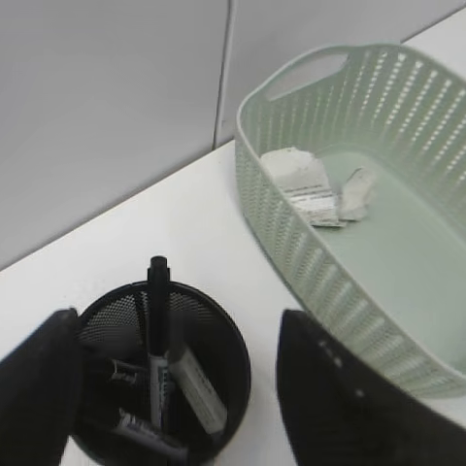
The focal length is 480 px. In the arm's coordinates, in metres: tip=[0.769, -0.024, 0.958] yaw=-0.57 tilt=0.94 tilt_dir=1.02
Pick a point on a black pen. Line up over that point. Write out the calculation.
Black pen: at (156, 330)
Where the gripper would land: (177, 425)
Error right in the image ≈ -0.010 m
Error up in the image ≈ 0.038 m
Image right, in the arm's axes = (cos(yaw), sin(yaw)) = (cos(-0.57), sin(-0.57)) = (0.842, -0.540)
Image up, in the arm's axes = (-sin(yaw), cos(yaw)) = (0.540, 0.842)
Move = error right * image right + error up * image up = -0.010 * (0.842, -0.540) + 0.038 * (0.540, 0.842) = (0.012, 0.037) m
New position = tip + move = (0.769, -0.024) + (0.012, 0.037) = (0.781, 0.013) m
Length of the move = sqrt(0.012^2 + 0.037^2) = 0.039 m
Lined up before the move (within 0.02 m)? 0.039 >= 0.02, so no
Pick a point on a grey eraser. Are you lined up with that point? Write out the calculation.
Grey eraser: at (198, 389)
Where the gripper would land: (177, 425)
Error right in the image ≈ 0.009 m
Error up in the image ≈ 0.013 m
Image right, in the arm's axes = (cos(yaw), sin(yaw)) = (cos(-0.57), sin(-0.57)) = (0.842, -0.540)
Image up, in the arm's axes = (-sin(yaw), cos(yaw)) = (0.540, 0.842)
Move = error right * image right + error up * image up = 0.009 * (0.842, -0.540) + 0.013 * (0.540, 0.842) = (0.015, 0.006) m
New position = tip + move = (0.769, -0.024) + (0.015, 0.006) = (0.784, -0.018) m
Length of the move = sqrt(0.015^2 + 0.006^2) = 0.016 m
Lined up (within 0.02 m)? 0.016 < 0.02, so yes
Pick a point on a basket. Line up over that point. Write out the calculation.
Basket: at (399, 301)
Where the gripper would land: (177, 425)
Error right in the image ≈ 0.148 m
Error up in the image ≈ 0.092 m
Image right, in the arm's axes = (cos(yaw), sin(yaw)) = (cos(-0.57), sin(-0.57)) = (0.842, -0.540)
Image up, in the arm's axes = (-sin(yaw), cos(yaw)) = (0.540, 0.842)
Move = error right * image right + error up * image up = 0.148 * (0.842, -0.540) + 0.092 * (0.540, 0.842) = (0.174, -0.002) m
New position = tip + move = (0.769, -0.024) + (0.174, -0.002) = (0.943, -0.026) m
Length of the move = sqrt(0.174^2 + (-0.002)^2) = 0.174 m
Lined up before the move (within 0.02 m)? 0.174 >= 0.02, so no
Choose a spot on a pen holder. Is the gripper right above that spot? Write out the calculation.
Pen holder: at (230, 334)
Where the gripper would land: (177, 425)
Error right in the image ≈ 0.024 m
Error up in the image ≈ 0.035 m
Image right, in the arm's axes = (cos(yaw), sin(yaw)) = (cos(-0.57), sin(-0.57)) = (0.842, -0.540)
Image up, in the arm's axes = (-sin(yaw), cos(yaw)) = (0.540, 0.842)
Move = error right * image right + error up * image up = 0.024 * (0.842, -0.540) + 0.035 * (0.540, 0.842) = (0.039, 0.017) m
New position = tip + move = (0.769, -0.024) + (0.039, 0.017) = (0.808, -0.007) m
Length of the move = sqrt(0.039^2 + 0.017^2) = 0.043 m
Lined up (within 0.02 m)? 0.043 >= 0.02, so no
